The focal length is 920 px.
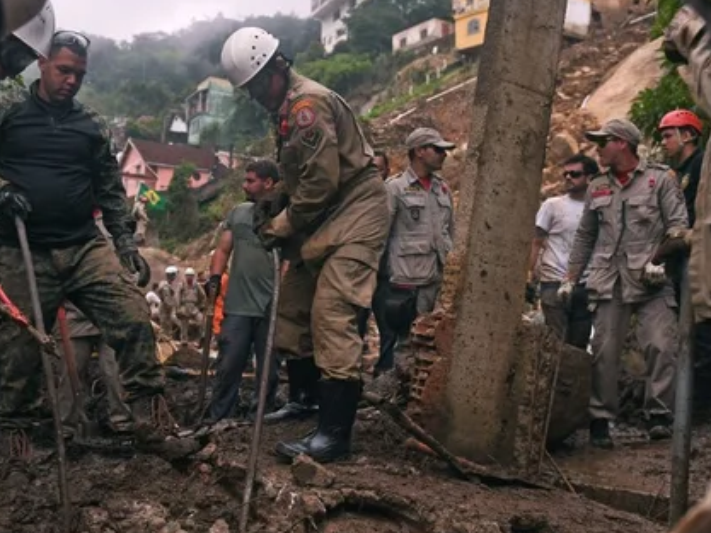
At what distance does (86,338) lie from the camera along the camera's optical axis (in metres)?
6.24

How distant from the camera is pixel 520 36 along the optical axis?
188 inches

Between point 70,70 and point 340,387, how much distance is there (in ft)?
7.57

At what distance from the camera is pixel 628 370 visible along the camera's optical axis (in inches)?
294

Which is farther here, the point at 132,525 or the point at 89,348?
the point at 89,348

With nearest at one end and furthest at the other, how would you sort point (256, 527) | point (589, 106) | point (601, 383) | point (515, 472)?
point (256, 527) < point (515, 472) < point (601, 383) < point (589, 106)

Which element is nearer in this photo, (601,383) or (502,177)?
(502,177)

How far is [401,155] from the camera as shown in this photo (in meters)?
22.9

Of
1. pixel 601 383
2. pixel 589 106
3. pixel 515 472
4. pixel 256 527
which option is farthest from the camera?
pixel 589 106

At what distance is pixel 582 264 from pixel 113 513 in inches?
148

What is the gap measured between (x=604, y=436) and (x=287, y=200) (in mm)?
2454

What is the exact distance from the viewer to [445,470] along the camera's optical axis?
4.52 metres

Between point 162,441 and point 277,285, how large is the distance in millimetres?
1010

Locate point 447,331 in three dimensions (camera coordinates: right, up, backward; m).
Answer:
(0.47, -0.33, -4.72)

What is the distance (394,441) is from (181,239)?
3027 cm

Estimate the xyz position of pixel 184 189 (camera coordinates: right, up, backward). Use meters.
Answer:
(-6.76, 3.04, -36.29)

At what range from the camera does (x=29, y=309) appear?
206 inches

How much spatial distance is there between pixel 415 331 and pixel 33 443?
239 centimetres

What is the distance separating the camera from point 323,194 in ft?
15.3

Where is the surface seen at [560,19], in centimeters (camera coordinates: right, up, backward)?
(108, 130, -491)

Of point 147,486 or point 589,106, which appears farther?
point 589,106

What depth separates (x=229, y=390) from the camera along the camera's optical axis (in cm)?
616

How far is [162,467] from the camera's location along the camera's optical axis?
451cm
